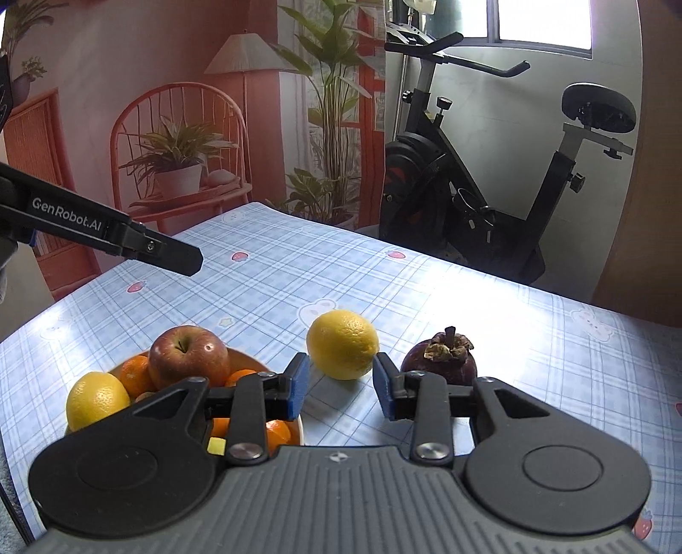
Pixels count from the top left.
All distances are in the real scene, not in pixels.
distance from point [185, 228] to point [88, 256] is roughly 32 centimetres
By my estimate, point [88, 256] is 71 centimetres from the camera.
The range from the camera to point [249, 502] is 4 centimetres.
Behind point [120, 278], at a greater camera distance, sits point [285, 32], by 31 centimetres.
In camera coordinates, point [344, 55] has a depth of 83 centimetres.
